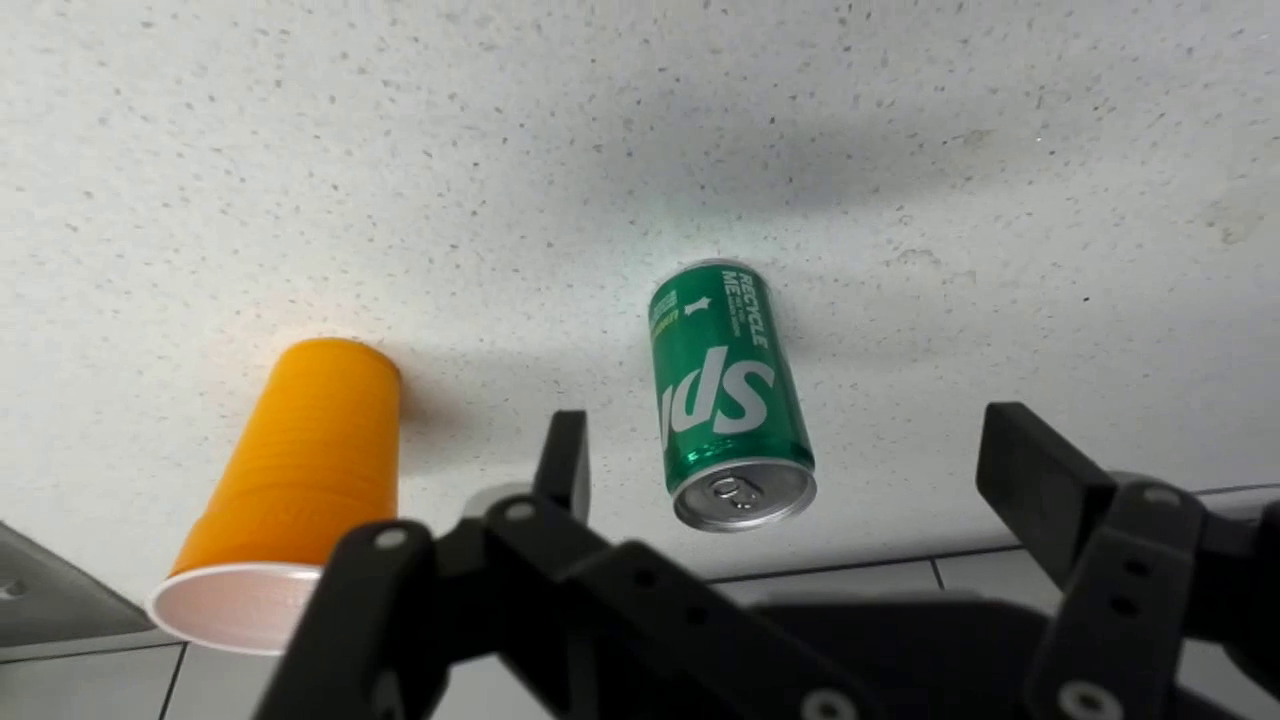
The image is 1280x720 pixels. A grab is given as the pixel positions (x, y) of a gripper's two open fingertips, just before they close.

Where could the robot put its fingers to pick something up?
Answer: [[637, 446], [830, 412]]

